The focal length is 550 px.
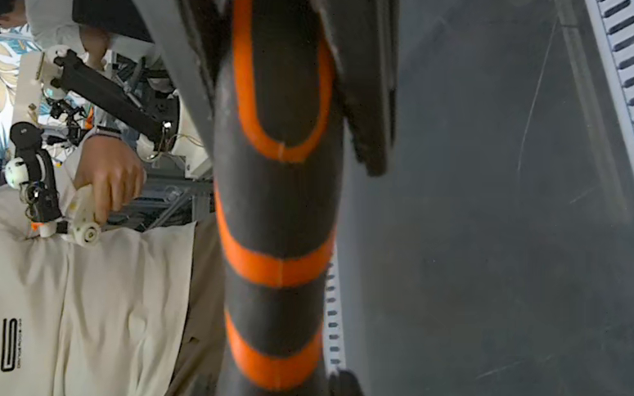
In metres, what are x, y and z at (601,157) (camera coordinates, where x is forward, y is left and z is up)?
(0.354, -0.170, 0.026)

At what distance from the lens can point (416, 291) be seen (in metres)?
0.502

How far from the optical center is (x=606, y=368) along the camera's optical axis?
356 mm

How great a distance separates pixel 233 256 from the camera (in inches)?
3.01

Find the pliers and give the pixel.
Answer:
(272, 301)

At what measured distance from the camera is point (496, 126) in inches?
16.74

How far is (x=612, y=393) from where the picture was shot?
1.161 feet

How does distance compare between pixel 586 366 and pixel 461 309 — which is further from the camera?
pixel 461 309

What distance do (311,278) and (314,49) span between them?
0.093 ft

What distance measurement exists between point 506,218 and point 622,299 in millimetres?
90

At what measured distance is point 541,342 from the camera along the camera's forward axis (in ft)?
1.293

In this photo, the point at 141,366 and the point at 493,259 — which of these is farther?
the point at 141,366

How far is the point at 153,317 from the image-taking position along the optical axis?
92.2 centimetres

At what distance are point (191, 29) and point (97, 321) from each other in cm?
91.8

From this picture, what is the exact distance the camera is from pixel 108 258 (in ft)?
3.030

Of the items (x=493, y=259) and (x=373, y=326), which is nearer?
(x=493, y=259)

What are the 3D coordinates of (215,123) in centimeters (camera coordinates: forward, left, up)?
(7.3, 1.4, 1.0)
